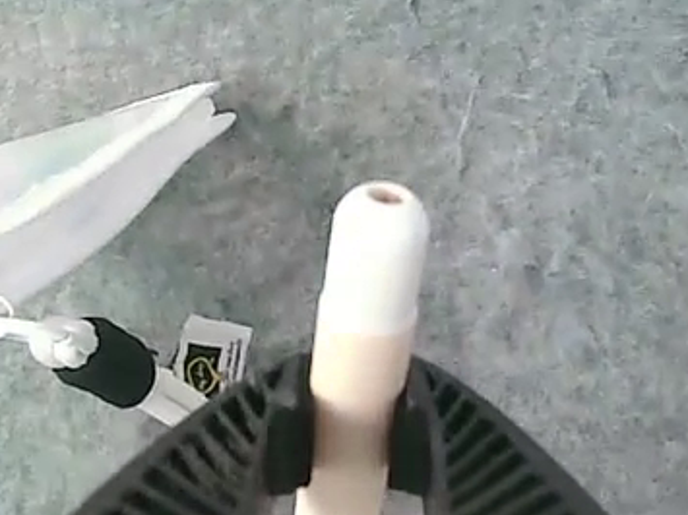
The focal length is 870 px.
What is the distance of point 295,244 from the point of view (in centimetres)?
35.9

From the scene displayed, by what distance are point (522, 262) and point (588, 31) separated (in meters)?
0.10

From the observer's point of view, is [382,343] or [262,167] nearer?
[382,343]

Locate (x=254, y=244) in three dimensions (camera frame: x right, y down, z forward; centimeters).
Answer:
(-3.7, -0.5, 36.7)

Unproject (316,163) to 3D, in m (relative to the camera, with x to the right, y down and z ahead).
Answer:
(-0.011, -0.039, 0.367)

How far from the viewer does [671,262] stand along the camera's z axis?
0.29 metres

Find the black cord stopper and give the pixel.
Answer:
(123, 363)

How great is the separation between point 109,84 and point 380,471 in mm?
342

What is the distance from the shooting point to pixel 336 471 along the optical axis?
132mm

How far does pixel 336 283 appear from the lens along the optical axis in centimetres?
12.1

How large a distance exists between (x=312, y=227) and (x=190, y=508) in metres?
0.26

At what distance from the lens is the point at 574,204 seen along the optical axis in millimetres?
314

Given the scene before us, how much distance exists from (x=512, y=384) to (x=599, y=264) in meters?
0.05

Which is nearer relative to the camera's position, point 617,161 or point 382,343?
point 382,343

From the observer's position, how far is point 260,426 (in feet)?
0.39

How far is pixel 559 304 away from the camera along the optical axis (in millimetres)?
305

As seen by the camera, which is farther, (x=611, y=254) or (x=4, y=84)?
(x=4, y=84)

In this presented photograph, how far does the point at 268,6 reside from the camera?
40.4 cm

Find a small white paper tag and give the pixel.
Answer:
(214,349)
